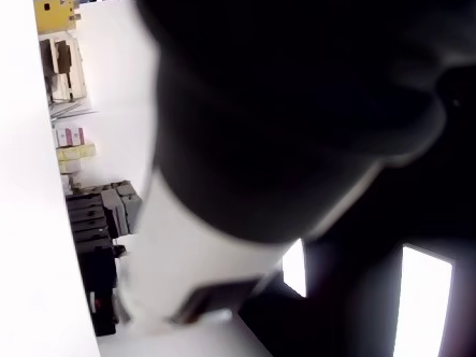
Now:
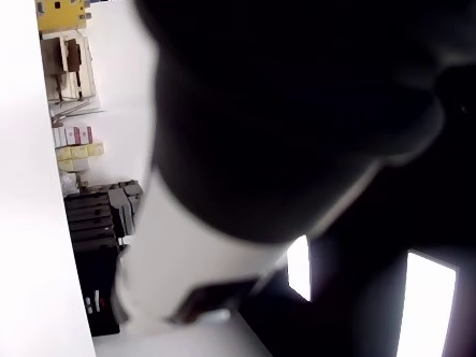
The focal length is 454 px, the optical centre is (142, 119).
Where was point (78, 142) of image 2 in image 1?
[70, 143]
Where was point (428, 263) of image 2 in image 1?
[423, 257]
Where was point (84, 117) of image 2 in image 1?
[75, 119]
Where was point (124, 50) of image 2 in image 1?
[114, 50]
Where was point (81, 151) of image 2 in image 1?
[73, 152]
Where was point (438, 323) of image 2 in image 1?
[435, 317]
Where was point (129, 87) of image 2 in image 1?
[120, 88]
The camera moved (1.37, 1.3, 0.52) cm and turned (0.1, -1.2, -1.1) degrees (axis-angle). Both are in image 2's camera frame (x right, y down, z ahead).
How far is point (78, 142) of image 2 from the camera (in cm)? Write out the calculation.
Match in image 1: (70, 143)
Lens distortion: small
With the camera's turn undone = (70, 143) rotated by (-0.1, 1.2, 1.1) degrees = (79, 142)
Disparity in x = 79 − 78 = 1 px, too small to triangulate
Estimated depth ≈ 421.3 cm
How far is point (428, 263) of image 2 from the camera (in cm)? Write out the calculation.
Match in image 1: (423, 257)
Lens distortion: too large to triangulate
Estimated depth ≈ 171.1 cm
